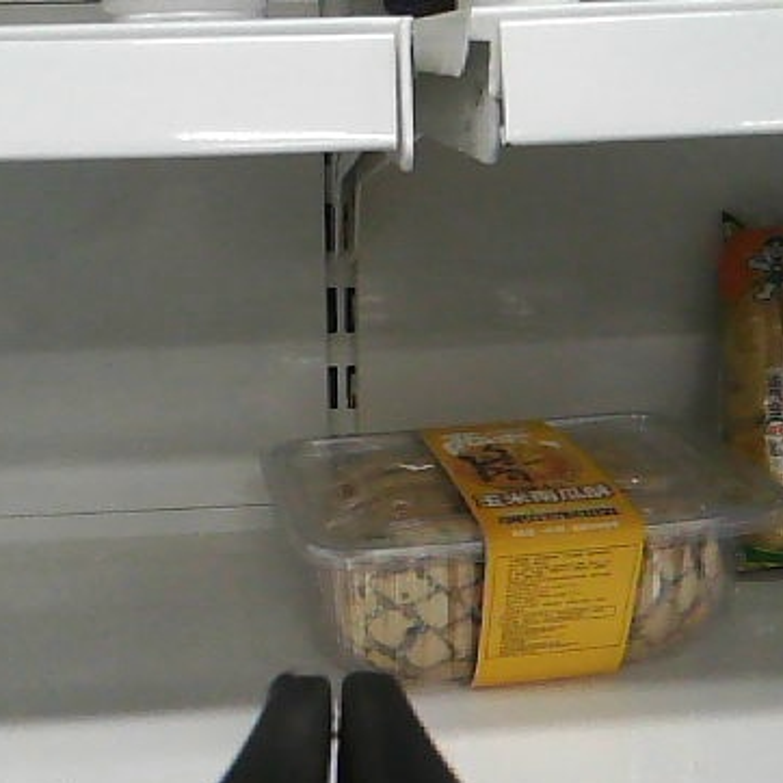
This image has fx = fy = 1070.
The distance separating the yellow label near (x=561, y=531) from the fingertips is 37.2 centimeters.
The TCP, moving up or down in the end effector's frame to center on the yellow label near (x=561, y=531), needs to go 12.1 centimeters down.
